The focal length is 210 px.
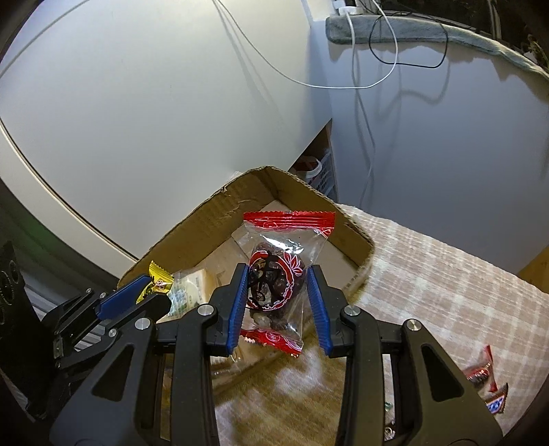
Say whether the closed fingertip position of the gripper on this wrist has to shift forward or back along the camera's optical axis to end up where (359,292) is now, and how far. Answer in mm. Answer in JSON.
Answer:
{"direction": "forward", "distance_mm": 56}

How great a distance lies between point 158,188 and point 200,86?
167mm

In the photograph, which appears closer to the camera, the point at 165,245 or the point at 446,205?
the point at 165,245

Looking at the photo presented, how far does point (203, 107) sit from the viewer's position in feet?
0.935

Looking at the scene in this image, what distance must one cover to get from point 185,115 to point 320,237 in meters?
0.271

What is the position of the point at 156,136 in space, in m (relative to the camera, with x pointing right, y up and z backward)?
(-0.164, 0.110, -0.244)

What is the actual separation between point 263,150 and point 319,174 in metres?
0.332

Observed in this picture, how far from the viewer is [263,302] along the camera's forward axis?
110mm

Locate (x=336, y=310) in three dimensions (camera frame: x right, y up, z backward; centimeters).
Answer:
(2.5, -3.9, -7.8)

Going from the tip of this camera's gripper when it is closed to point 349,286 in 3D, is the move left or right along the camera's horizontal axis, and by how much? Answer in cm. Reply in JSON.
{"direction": "right", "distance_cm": 5.0}

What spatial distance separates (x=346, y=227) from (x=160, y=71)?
0.301 m

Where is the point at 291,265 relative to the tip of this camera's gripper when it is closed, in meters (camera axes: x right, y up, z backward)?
(0.007, 0.011, 0.021)

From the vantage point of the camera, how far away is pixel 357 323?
67 millimetres

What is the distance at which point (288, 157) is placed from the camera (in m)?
0.503

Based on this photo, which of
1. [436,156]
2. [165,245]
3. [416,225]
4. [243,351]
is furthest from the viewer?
[416,225]

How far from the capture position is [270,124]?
1.360ft

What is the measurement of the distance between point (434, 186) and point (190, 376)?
28.61 inches

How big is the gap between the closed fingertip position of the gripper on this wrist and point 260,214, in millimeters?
39

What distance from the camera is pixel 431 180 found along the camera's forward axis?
52.1cm

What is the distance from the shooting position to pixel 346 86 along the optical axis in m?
0.486

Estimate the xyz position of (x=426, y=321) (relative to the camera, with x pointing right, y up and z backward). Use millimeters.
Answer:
(142, -99, -143)

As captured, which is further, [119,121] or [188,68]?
[188,68]

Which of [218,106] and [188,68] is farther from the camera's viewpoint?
[218,106]

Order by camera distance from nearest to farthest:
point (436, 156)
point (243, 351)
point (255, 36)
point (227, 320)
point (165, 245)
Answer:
point (227, 320) → point (243, 351) → point (165, 245) → point (255, 36) → point (436, 156)

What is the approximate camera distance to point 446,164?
44.4 centimetres

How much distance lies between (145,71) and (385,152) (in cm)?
64.3

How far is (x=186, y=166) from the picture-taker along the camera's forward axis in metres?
0.302
